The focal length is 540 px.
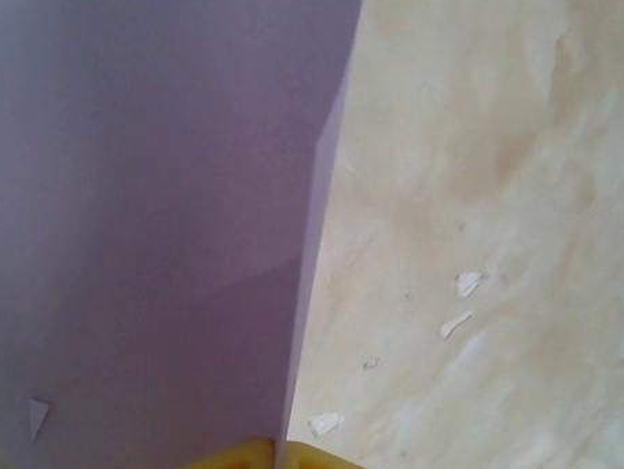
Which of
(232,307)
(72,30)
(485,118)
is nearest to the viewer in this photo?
(72,30)

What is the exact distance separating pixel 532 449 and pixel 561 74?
0.104m

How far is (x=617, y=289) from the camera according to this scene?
0.551ft

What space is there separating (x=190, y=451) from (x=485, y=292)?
0.263 feet

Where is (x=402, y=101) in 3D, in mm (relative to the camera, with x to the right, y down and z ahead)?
(18, -26, 112)

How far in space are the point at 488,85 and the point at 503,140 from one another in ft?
0.045

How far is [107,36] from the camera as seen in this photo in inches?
3.12

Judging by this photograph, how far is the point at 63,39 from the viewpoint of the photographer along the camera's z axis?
76 millimetres

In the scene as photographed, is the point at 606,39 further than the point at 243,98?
Yes

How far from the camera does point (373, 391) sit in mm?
121

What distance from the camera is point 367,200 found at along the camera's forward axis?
11.1 centimetres

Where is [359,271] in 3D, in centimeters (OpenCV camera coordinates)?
(1.0, 0.8, 11.3)

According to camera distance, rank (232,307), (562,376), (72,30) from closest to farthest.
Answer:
1. (72,30)
2. (232,307)
3. (562,376)

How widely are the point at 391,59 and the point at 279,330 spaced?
57 millimetres

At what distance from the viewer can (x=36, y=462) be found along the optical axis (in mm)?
83

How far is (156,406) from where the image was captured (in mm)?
92

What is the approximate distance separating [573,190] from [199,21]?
0.354ft

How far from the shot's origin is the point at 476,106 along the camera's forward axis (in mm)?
123

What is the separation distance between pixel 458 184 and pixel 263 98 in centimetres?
5.2

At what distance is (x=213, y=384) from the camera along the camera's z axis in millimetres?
98

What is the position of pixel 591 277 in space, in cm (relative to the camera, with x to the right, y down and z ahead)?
(8.0, 1.2, 15.9)

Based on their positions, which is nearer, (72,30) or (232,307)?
(72,30)

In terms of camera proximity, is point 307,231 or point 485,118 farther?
point 485,118
